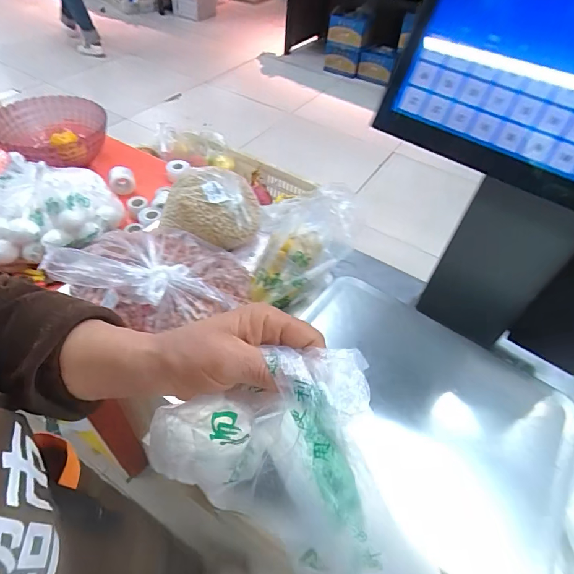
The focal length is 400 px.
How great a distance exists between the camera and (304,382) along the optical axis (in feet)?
0.79

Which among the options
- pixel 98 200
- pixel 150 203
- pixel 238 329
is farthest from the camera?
pixel 150 203

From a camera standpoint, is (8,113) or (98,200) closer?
(98,200)

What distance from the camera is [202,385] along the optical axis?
26.3cm

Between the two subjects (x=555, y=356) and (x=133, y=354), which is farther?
(x=555, y=356)

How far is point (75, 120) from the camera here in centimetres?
106.0

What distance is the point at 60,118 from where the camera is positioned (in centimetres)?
105.2

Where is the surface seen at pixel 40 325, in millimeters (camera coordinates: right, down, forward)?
(-186, 29, 300)

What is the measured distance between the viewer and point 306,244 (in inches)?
26.69

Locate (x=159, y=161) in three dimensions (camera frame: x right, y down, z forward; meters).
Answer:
(-0.329, -0.326, 1.030)

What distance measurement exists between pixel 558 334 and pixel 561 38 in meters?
0.38

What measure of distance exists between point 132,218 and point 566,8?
80.9 cm

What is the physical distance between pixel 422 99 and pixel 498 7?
93 mm

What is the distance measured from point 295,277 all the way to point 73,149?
26.52 inches

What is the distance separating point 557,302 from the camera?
53.9 centimetres

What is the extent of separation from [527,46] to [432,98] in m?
0.09

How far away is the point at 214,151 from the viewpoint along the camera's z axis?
4.836 ft

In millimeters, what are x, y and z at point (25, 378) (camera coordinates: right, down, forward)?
(-194, 68, 295)

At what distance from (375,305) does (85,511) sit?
1.519ft

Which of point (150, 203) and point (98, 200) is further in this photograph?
point (150, 203)

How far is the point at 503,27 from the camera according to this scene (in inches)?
13.98

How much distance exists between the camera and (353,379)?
0.798 feet

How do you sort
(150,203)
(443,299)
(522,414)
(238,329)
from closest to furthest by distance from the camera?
1. (238,329)
2. (522,414)
3. (443,299)
4. (150,203)
